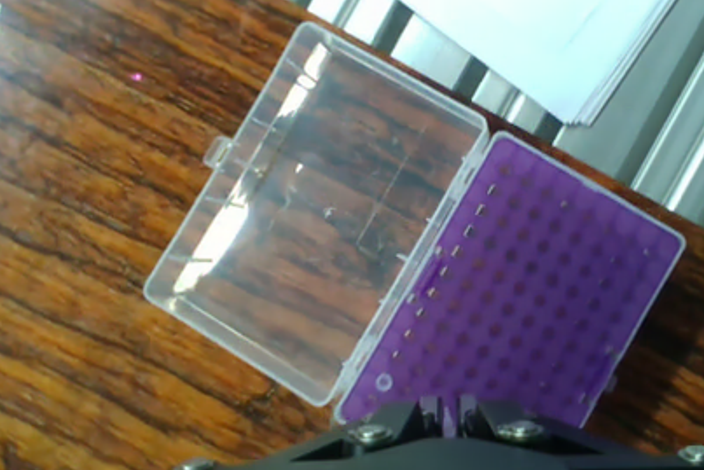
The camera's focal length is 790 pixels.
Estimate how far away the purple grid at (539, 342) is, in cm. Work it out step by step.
Actual span ~ 7.9 cm
Opposite edges: (422, 274), (608, 382)
Span in pixels = sqrt((608 - 422)**2 + (382 - 274)**2) = 215 px
Depth = focal length * actual span / span in pixels = 790 * 7.9 / 215 = 29.0 cm
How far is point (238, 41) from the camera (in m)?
0.331
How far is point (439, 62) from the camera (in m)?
0.337
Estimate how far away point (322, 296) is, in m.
0.330
